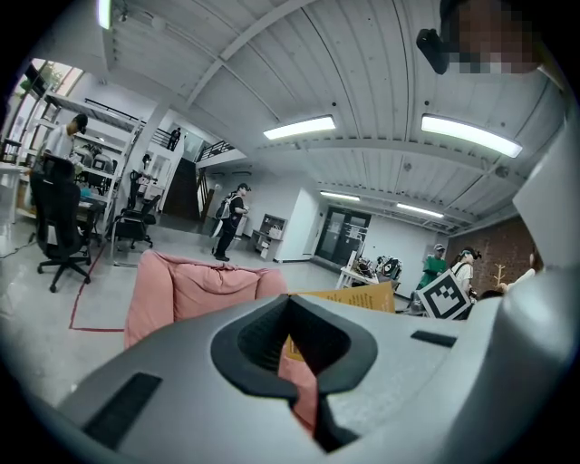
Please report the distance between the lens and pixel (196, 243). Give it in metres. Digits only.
2.86

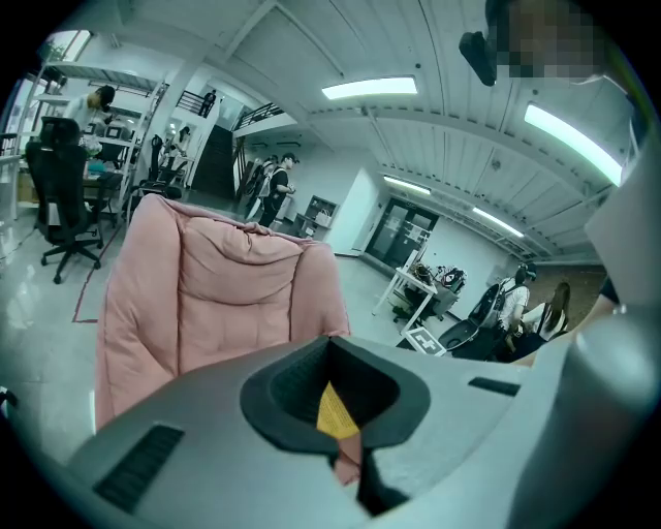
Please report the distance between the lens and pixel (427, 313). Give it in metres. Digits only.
2.16

